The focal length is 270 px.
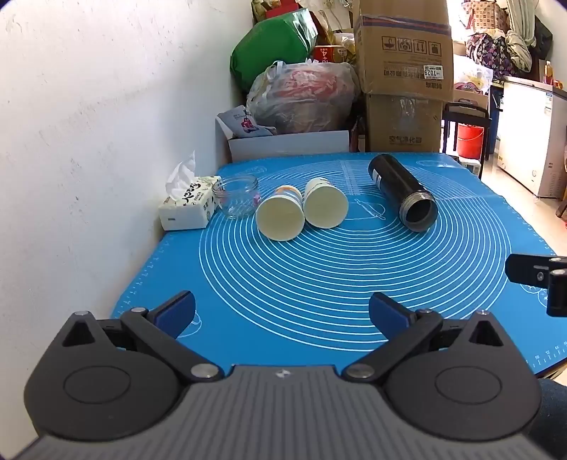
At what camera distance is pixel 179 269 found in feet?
1.16

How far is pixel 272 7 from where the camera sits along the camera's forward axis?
39.19 inches

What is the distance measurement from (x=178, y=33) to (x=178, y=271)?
54.0cm

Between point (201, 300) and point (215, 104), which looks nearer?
point (201, 300)

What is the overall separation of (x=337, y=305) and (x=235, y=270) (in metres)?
0.14

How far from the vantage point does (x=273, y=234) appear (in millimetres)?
378

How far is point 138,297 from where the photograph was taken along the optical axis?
310mm

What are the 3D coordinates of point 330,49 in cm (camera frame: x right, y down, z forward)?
(19.6, -77.7, 92.2)

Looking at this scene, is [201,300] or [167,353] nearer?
[167,353]

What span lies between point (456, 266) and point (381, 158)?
0.848 ft

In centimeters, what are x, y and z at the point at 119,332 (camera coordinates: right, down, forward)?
(-6.0, 3.7, 7.8)

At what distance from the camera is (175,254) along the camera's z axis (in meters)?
0.39

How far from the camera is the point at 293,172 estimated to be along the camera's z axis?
0.62m

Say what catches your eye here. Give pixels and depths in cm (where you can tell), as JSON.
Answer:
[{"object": "tissue pack", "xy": [188, 205], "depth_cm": 41.9}, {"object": "blue mat", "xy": [319, 282], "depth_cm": 30.4}, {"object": "black flask", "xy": [404, 193], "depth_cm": 35.4}, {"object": "clear glass jar", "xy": [236, 195]}]

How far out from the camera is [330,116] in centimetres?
71.1

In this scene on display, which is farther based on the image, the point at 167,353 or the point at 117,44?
the point at 117,44

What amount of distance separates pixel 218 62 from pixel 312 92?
1.024 feet

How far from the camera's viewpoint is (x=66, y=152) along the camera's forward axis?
236mm
